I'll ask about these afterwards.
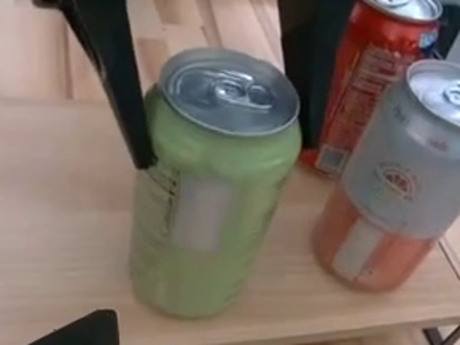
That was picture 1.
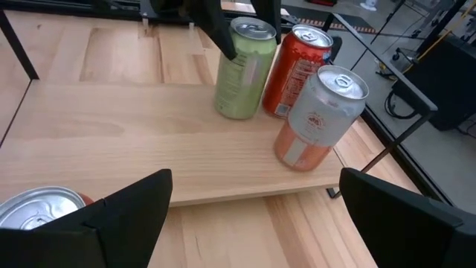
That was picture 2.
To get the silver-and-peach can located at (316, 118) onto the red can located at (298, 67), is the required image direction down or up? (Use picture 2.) Up.
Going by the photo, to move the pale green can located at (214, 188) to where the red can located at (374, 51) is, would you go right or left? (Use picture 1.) Right.
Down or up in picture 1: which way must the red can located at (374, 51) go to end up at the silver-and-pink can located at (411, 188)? Down.
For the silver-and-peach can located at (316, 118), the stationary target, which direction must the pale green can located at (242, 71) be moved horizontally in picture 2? Right.
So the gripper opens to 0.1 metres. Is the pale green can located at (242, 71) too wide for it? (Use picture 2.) No.
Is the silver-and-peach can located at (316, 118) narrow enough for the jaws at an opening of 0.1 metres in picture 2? Yes.
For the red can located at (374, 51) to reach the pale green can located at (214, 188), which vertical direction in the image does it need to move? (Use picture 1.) Down.
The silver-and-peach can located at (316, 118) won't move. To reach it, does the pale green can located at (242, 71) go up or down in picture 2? Down.
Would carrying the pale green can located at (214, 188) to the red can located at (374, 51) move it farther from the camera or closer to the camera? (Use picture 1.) Farther.
